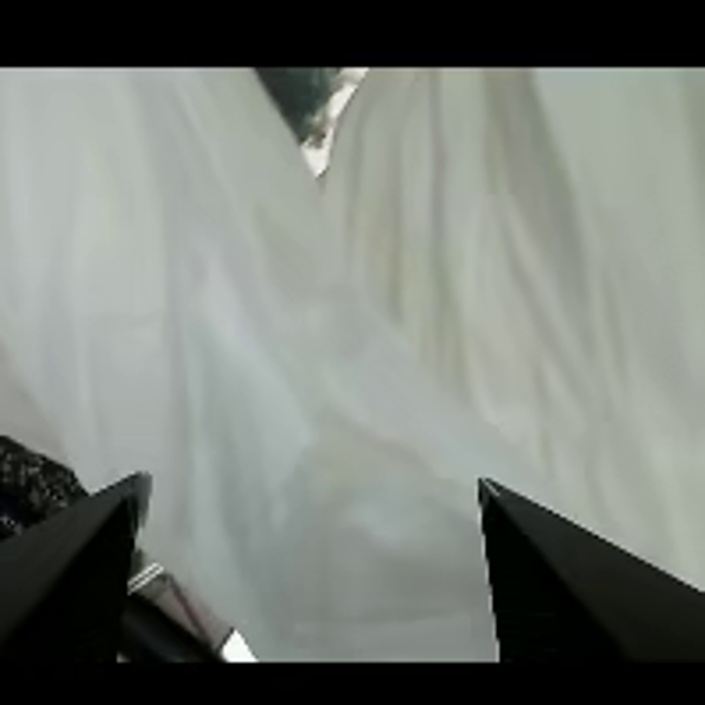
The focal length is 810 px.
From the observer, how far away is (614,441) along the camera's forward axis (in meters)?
0.262

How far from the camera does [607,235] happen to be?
0.258 metres

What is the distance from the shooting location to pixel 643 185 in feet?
0.850

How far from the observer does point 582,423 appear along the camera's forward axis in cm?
26.0

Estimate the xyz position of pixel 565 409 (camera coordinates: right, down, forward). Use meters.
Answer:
(0.067, 0.018, 0.260)

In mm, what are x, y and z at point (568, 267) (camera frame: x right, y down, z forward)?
(67, -26, 258)

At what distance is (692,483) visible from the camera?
0.872ft

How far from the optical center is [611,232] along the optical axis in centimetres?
25.9

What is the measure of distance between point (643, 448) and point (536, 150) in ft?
0.325

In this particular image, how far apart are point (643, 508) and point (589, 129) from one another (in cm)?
11.9

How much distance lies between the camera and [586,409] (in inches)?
10.26

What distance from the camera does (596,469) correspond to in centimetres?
26.1

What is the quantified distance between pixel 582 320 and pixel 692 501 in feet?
0.228

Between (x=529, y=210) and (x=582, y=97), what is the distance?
3.6 centimetres

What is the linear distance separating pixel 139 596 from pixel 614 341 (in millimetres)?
169

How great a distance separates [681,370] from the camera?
10.38 inches

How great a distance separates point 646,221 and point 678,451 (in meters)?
0.073

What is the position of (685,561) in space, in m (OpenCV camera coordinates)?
(0.106, 0.067, 0.263)
